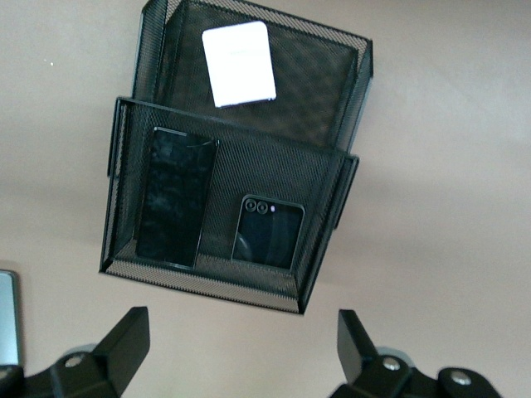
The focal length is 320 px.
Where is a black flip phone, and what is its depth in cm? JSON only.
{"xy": [181, 157], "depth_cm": 34.0}
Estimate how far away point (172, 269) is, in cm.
38.8
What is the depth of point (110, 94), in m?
0.453
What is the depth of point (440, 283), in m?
0.548
